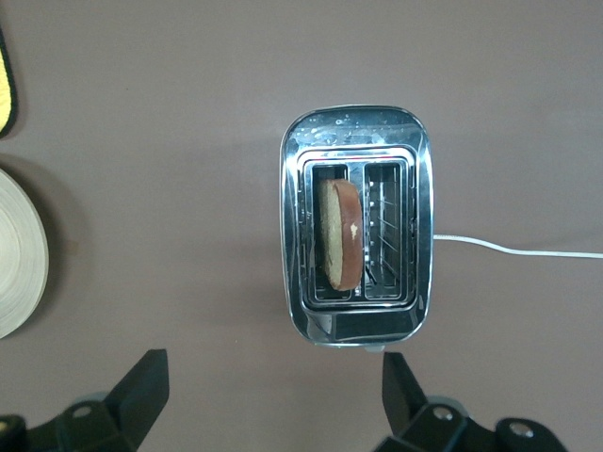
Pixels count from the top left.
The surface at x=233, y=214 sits 55.3 centimeters from the camera.
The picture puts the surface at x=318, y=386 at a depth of 58.3 centimeters.
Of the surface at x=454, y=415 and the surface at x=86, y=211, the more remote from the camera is the surface at x=86, y=211.
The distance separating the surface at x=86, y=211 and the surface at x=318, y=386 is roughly 45.8 centimeters.
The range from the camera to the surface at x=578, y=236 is 53.9 centimeters.
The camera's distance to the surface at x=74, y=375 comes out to 59.5 centimeters.
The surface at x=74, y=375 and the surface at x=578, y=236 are 82.3 centimeters apart.
